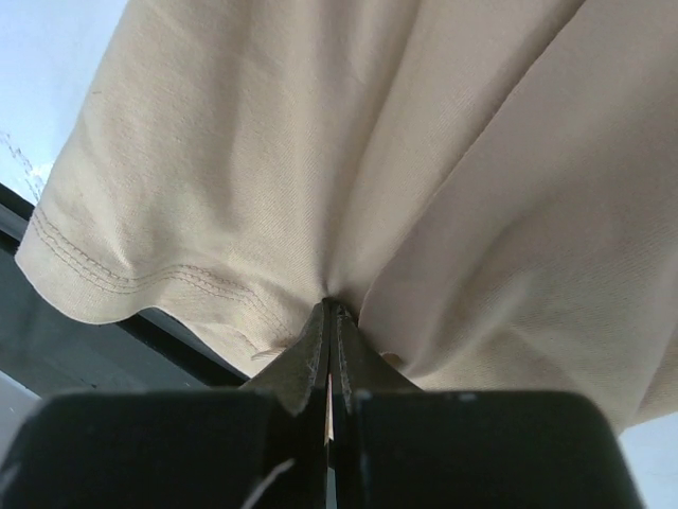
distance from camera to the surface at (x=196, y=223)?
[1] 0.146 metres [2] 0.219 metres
[1]
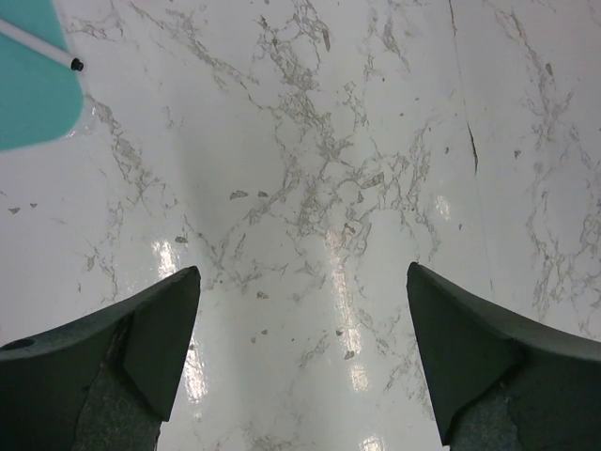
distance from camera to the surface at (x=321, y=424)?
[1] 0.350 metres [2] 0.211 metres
[1]
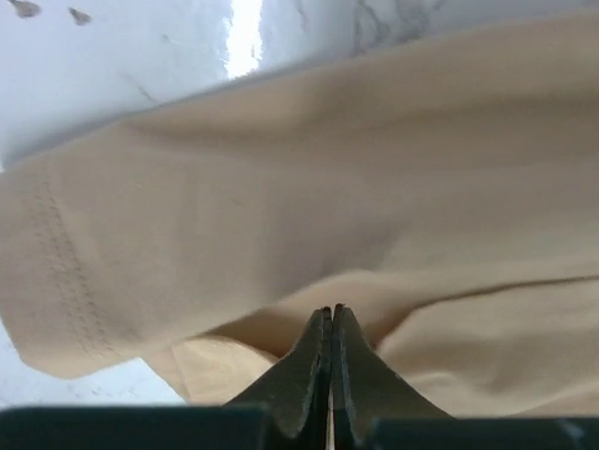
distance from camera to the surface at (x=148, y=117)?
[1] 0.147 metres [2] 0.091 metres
[1]
